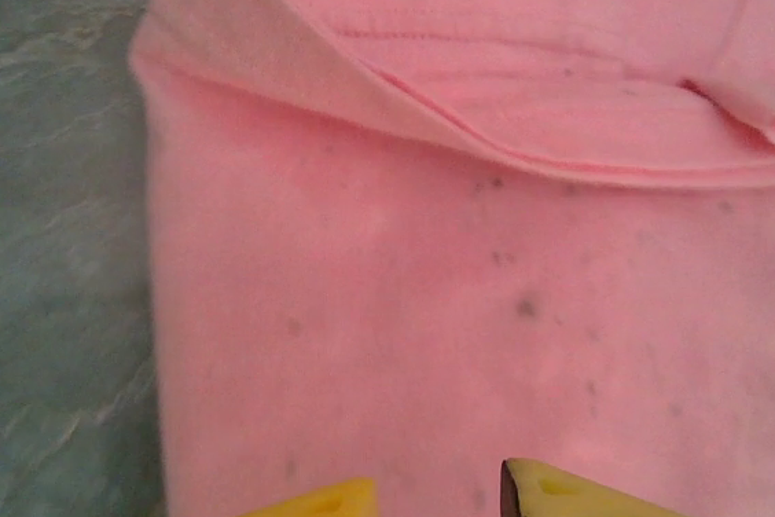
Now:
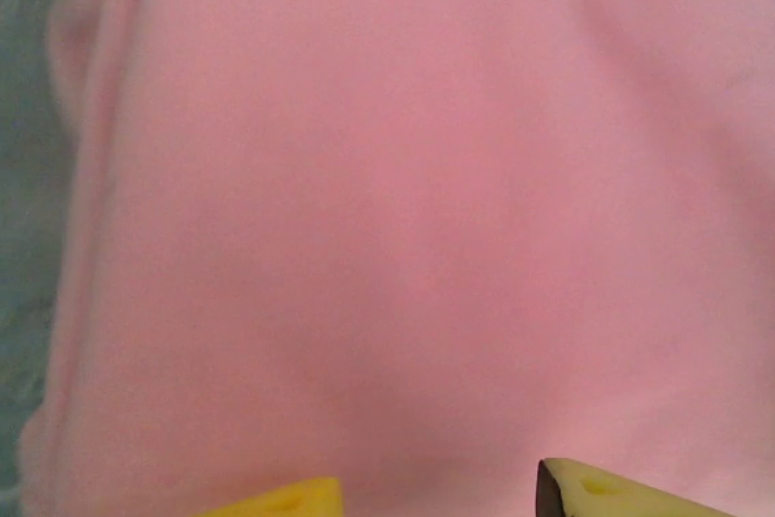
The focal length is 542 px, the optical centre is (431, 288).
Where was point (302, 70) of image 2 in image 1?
[241, 136]
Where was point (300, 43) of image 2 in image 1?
[235, 107]
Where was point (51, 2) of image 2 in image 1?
out of view
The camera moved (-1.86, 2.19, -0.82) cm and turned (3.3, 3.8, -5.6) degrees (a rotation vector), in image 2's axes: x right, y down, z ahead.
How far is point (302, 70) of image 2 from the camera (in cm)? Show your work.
In image 1: (241, 136)
Lens distortion: small
With the camera's turn undone = (241, 136) rotated by (-3.3, -3.8, 5.6) degrees = (218, 146)
Shift in x = 218 - 302 = -84 px
Pixels from centre = 218 - 431 = -213 px
Depth = (focal length × move right - pixels from centre × move ahead) / shift = (542 × (-1.86) - (-213) × (-0.82)) / (-84) = (-1008.12 - 174.66) / (-84) = -1182.78 / (-84) = 14.1 cm
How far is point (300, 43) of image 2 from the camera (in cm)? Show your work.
In image 1: (235, 107)
Lens distortion: small
With the camera's turn undone = (235, 107) rotated by (-3.3, -3.8, 5.6) degrees = (215, 117)
Shift in x = 215 - 300 = -85 px
Pixels from centre = 215 - 431 = -216 px
Depth = (focal length × move right - pixels from centre × move ahead) / shift = (542 × (-1.86) - (-216) × (-0.82)) / (-85) = (-1008.12 - 177.12) / (-85) = -1185.24 / (-85) = 13.9 cm
